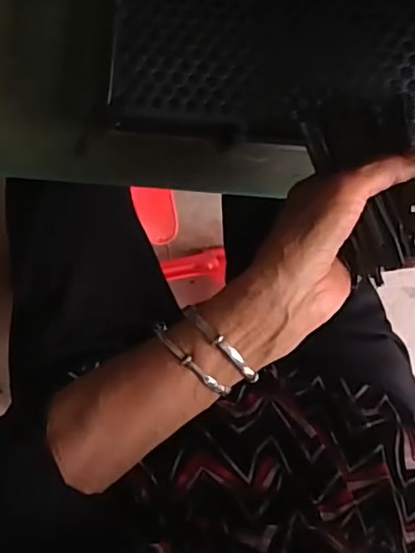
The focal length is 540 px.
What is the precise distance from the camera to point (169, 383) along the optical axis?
31.0cm

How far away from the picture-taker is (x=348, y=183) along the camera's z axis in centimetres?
31.3

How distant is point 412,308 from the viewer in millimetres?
1120

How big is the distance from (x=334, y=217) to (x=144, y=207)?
2.396 feet

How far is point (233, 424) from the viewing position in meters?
0.396

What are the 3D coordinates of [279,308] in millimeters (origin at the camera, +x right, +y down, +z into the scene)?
(38, 17, 303)

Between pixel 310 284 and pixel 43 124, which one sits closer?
pixel 310 284

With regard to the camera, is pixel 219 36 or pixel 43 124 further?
pixel 43 124

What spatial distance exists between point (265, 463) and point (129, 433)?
0.349 ft

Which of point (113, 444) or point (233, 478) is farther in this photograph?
point (233, 478)

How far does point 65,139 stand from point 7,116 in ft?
0.166

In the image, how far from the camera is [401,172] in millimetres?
326

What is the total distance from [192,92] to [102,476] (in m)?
0.253

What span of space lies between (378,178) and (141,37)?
18.1cm

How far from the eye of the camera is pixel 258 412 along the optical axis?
1.369 feet

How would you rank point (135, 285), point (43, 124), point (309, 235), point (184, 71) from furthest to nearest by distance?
point (135, 285) > point (43, 124) > point (184, 71) > point (309, 235)

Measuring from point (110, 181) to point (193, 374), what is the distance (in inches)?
7.85

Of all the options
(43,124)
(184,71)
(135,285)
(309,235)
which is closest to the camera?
(309,235)

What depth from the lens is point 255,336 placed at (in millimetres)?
308

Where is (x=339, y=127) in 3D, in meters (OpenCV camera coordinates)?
(0.084, -0.097, 0.357)

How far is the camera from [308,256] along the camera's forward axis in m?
0.302

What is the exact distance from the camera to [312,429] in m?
0.403

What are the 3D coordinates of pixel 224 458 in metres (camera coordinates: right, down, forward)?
(0.010, 0.124, 0.380)
